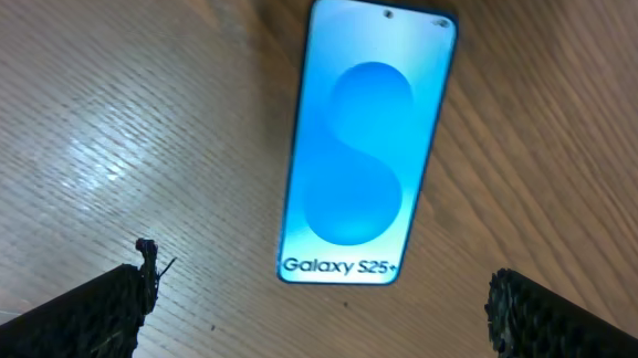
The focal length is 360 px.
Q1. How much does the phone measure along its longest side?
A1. approx. 0.154 meters

